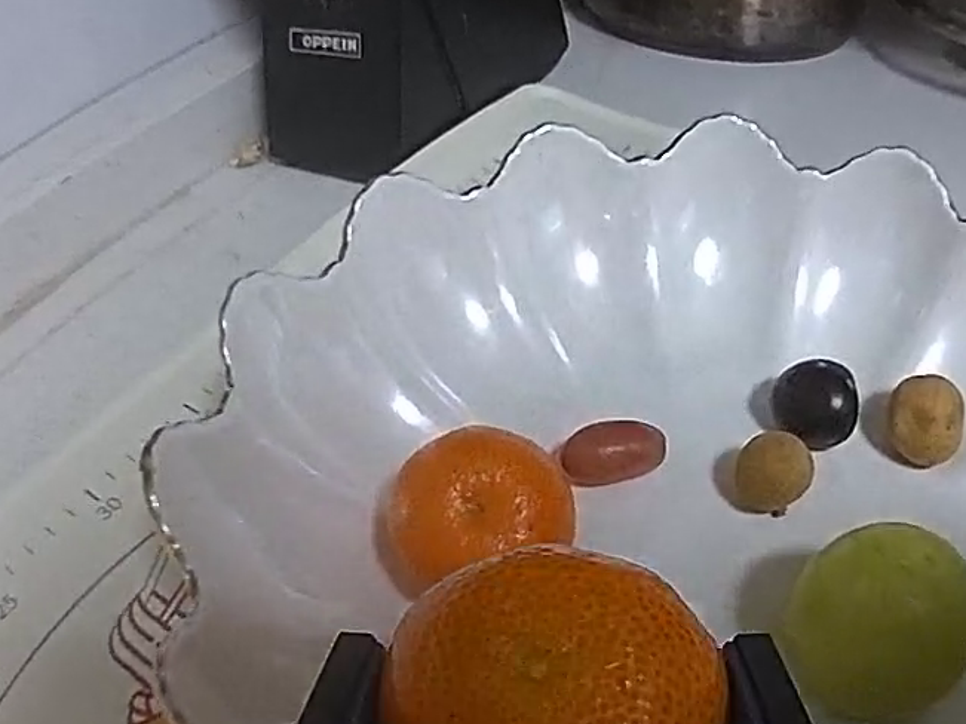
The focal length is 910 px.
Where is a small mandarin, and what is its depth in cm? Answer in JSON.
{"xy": [478, 503], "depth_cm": 22.1}
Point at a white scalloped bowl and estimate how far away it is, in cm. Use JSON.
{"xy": [653, 248], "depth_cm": 30.6}
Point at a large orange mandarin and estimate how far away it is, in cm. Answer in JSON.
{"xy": [552, 715], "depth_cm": 9.8}
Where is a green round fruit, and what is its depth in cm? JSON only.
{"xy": [883, 622], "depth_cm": 19.4}
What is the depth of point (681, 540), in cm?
25.8
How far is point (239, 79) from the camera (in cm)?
42.2
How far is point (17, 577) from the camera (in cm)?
25.8
